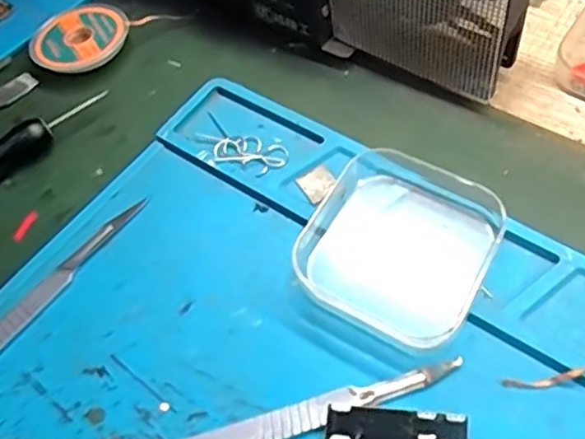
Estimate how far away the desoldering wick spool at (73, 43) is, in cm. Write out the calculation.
Edge pixels: (29, 58), (129, 21)
Real size ≈ 5.1 cm
Size in the image = √((129 - 29)² + (58 - 21)²) = 107 px
Focal length ≈ 660 px
Distance from the camera = focal length × real size / size in the image = 660 × 5.1 / 107 = 31.5 cm
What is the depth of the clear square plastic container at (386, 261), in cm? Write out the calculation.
Edge pixels: (318, 206), (480, 288)
Real size ≈ 6.5 cm
Size in the image = √((480 - 318)² + (288 - 206)²) = 182 px
Distance from the camera = focal length × real size / size in the image = 660 × 6.5 / 182 = 23.6 cm
